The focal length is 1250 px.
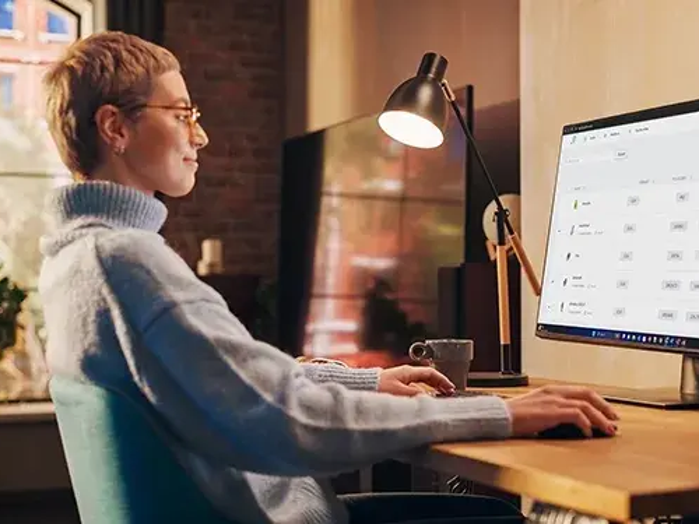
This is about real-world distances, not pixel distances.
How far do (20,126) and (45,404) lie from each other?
123 cm

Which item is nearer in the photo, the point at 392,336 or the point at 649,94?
the point at 649,94

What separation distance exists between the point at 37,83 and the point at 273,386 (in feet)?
14.7

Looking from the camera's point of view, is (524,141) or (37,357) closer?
(524,141)

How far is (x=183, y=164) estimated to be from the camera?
1.69 metres

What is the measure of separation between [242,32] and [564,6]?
3.25m

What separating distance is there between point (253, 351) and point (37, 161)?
435cm

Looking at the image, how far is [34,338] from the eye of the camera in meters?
5.46

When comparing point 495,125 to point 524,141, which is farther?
point 495,125

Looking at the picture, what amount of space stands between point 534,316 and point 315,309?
6.29 feet

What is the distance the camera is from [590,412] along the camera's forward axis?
1.49 meters

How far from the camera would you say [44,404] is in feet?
17.4

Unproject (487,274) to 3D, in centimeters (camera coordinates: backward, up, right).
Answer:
(-301, -3, 33)

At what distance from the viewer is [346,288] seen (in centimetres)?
418

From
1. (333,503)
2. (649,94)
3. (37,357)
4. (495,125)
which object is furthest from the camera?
(37,357)

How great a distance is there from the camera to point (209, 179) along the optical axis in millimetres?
5550

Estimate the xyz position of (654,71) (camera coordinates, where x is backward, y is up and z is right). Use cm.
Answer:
(-228, 35, 56)

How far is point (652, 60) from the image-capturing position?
229 centimetres

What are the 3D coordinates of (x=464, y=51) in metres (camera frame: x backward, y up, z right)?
(-3.75, 0.64, 0.35)

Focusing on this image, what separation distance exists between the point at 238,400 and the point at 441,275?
1.70 m

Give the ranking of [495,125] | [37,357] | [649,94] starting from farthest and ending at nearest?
1. [37,357]
2. [495,125]
3. [649,94]

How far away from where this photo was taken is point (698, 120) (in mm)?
1822

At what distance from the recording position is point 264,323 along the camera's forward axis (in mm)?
5436
